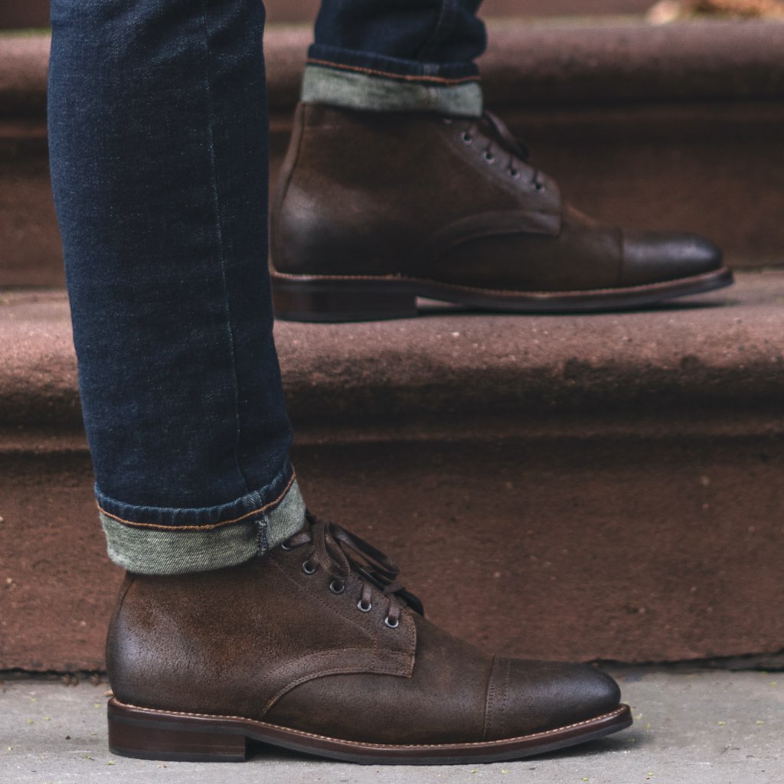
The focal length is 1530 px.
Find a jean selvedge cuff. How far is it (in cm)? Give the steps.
Pixel: (202, 530)
Endpoints: (106, 547), (304, 514)
Span in the image = sqrt((304 - 106)^2 + (547 - 514)^2) = 201 px
True span: about 11.5 cm
Depth = focal length * true span / span in the image = 1530 * 11.5 / 201 = 87.5 cm
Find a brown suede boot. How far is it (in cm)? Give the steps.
Pixel: (327, 668)
Endpoints: (111, 641), (628, 712)
Span in the image = sqrt((628 - 111)^2 + (712 - 641)^2) = 522 px
True span: about 31.2 cm
Depth = focal length * true span / span in the image = 1530 * 31.2 / 522 = 91.4 cm
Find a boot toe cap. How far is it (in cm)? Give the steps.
Pixel: (545, 696)
Endpoints: (487, 704), (619, 688)
Span in the image = sqrt((619 - 487)^2 + (704 - 688)^2) = 133 px
True span: about 7.9 cm
Depth = focal length * true span / span in the image = 1530 * 7.9 / 133 = 90.9 cm
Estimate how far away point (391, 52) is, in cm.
106.6
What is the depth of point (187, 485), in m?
0.860
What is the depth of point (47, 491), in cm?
105.7
